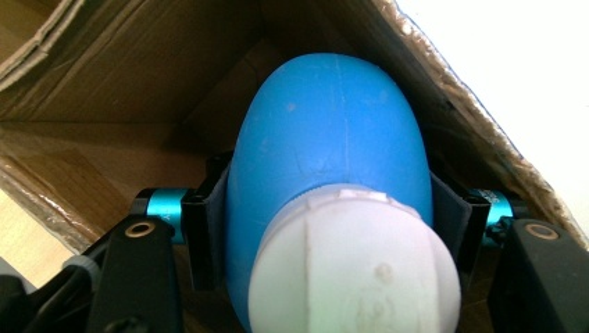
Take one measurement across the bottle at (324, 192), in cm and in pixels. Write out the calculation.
Real span ≈ 5.6 cm
Opposite edges: (227, 193), (429, 192)
Span in pixels = √((429 − 227)² + (193 − 192)²) = 202 px
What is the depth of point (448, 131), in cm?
9.0
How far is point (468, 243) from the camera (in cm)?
7.8
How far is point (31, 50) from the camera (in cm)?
7.1
